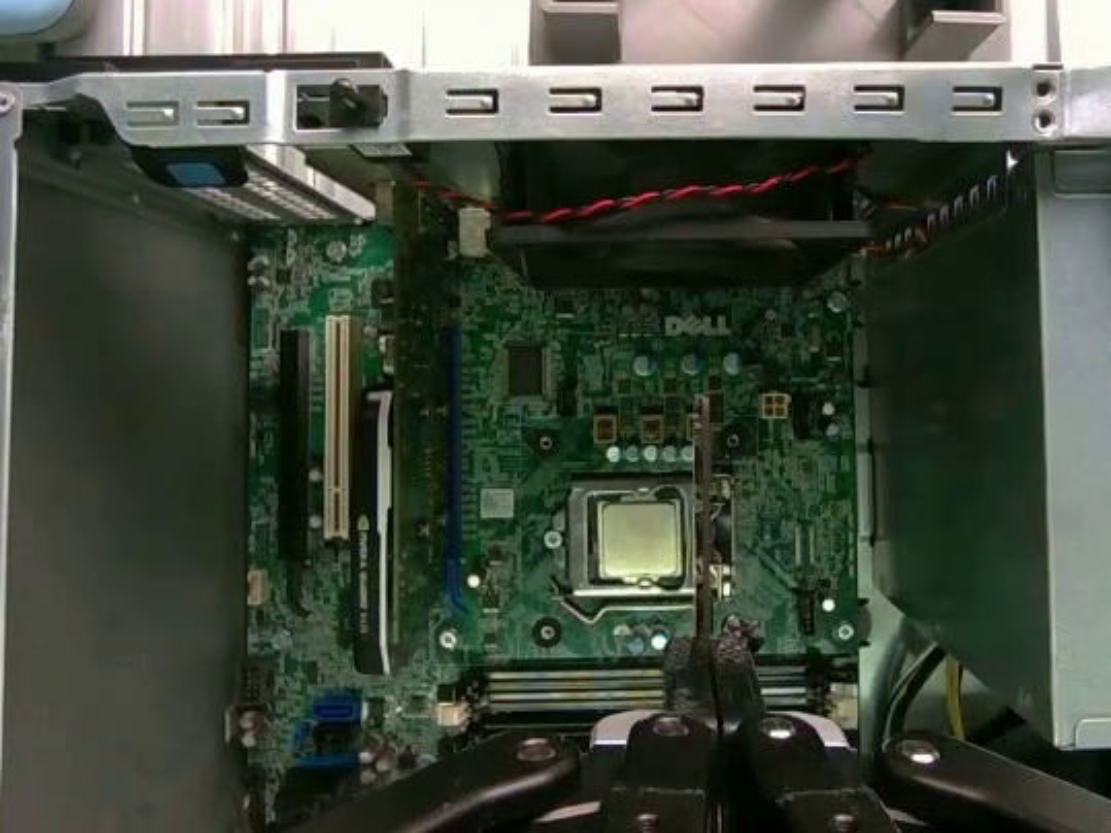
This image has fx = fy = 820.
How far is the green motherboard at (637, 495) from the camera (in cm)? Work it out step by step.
True span ≈ 24.3 cm
Edges: (250, 506), (856, 490)
Span in pixels = √((856 - 250)² + (506 - 490)²) = 606 px
Depth = focal length · true span / span in pixels = 820 · 24.3 / 606 = 32.9 cm
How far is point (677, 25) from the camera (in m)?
0.347
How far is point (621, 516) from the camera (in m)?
0.322
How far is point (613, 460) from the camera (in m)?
0.322
